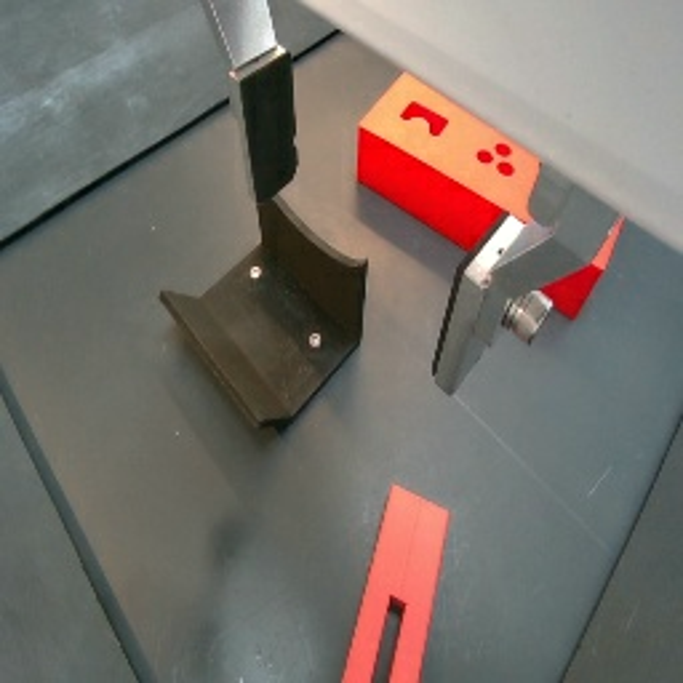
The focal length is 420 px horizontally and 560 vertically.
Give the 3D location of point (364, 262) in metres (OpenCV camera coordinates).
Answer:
(0.021, -0.040, 0.285)

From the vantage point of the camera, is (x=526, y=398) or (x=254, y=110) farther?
(x=526, y=398)

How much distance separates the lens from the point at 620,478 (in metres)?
0.297

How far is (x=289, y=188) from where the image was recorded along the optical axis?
0.427m

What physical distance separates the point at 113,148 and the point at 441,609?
1.432 feet

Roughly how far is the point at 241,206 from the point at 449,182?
0.200 m

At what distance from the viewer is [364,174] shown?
0.422m

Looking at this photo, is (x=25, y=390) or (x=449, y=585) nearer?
(x=449, y=585)

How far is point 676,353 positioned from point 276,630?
356 millimetres

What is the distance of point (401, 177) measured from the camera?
39.3 cm

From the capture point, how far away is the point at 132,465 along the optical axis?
0.299 metres

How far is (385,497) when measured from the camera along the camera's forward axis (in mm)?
290

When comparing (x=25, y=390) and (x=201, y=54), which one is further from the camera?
(x=201, y=54)

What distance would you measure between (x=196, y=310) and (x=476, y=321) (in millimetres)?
266

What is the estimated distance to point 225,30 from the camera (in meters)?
0.130

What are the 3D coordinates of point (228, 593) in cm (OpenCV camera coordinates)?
(-6.7, 12.0, 26.3)

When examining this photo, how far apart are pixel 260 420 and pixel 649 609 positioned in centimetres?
24.5

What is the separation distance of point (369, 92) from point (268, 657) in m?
0.455

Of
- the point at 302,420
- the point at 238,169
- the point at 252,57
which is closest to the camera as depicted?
the point at 252,57

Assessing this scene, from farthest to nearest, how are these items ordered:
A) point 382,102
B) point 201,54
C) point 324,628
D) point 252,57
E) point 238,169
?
point 201,54 > point 238,169 > point 382,102 > point 324,628 > point 252,57

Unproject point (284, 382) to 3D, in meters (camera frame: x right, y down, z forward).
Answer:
(-0.038, 0.024, 0.321)

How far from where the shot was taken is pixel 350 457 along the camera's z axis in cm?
30.3

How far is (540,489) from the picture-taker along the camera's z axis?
0.293 meters
